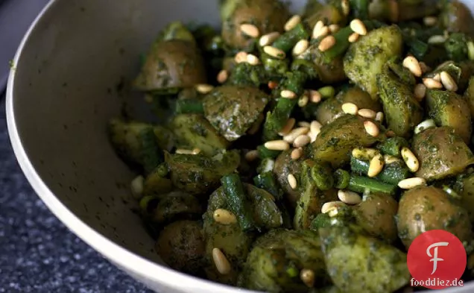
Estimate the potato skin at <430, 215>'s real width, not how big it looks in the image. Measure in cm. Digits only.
3.2
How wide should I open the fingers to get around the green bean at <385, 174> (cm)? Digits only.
0.8
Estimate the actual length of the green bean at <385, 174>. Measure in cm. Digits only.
3.0
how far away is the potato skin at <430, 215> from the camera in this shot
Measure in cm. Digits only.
37.3
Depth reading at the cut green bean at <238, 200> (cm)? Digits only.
42.3
